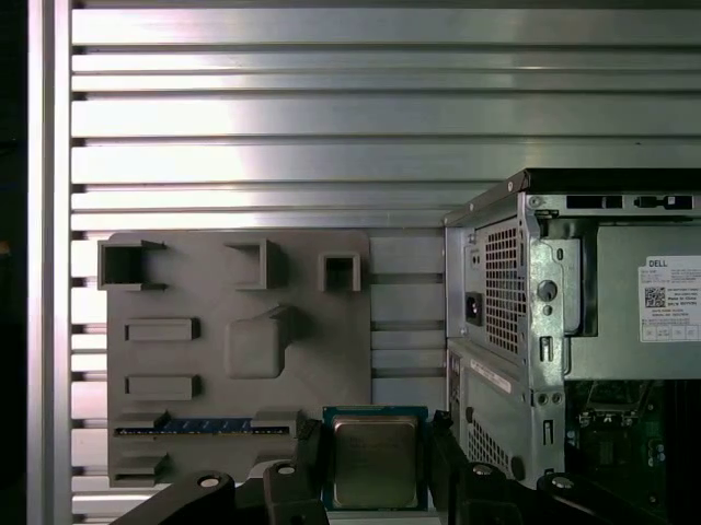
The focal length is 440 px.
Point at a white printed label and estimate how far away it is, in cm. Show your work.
Location: (668, 279)
Endpoints: (669, 256), (669, 341)
Apparent span = 341 - 256 = 85 px
True span ≈ 4.2 cm
Distance = focal length * true span / apparent span = 440 * 4.2 / 85 = 21.7 cm
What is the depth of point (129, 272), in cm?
35.0
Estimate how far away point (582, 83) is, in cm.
37.4
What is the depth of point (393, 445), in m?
0.148
